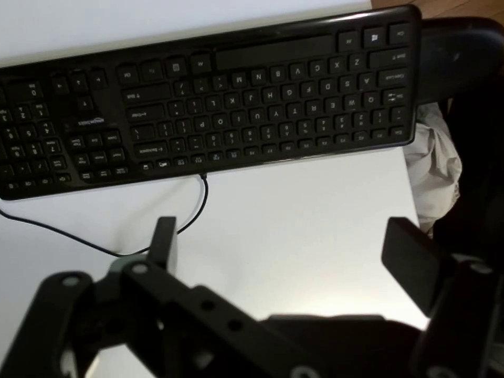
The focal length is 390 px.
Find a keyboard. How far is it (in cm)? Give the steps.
Pixel: (264, 95)
Edges: (187, 39), (206, 172)
Apparent span = √((206 - 187)² + (172 - 39)²) = 134 px
Actual span ≈ 13.5 cm
Depth = focal length · actual span / apparent span = 390 · 13.5 / 134 = 39.3 cm
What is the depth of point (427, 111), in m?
0.62
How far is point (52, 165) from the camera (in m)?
0.41
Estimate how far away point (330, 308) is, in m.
0.54
